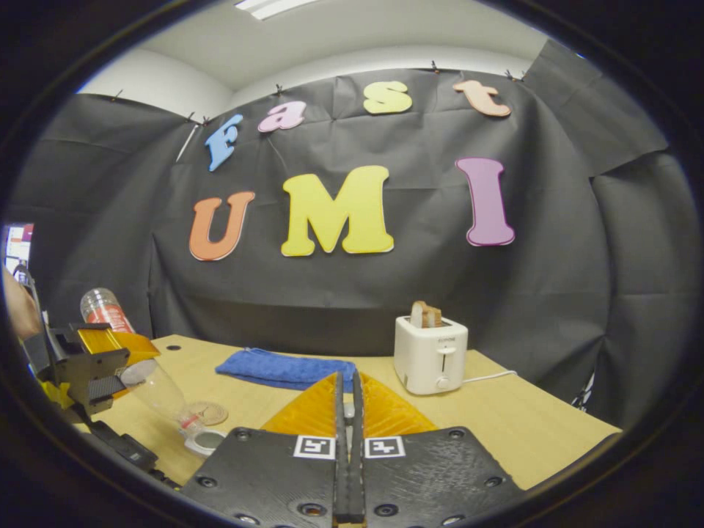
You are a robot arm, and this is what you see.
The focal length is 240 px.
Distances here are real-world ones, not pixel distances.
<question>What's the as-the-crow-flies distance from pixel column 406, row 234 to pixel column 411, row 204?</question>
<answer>Around 10.3 centimetres.</answer>
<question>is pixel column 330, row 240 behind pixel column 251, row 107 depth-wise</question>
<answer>No.</answer>
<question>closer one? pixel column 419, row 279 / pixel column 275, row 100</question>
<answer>Pixel column 419, row 279.</answer>
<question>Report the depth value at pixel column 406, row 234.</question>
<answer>Around 64.7 centimetres.</answer>
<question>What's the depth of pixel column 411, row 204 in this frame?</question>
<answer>Around 65.3 centimetres.</answer>
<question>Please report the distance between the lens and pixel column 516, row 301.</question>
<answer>Around 54.2 centimetres.</answer>
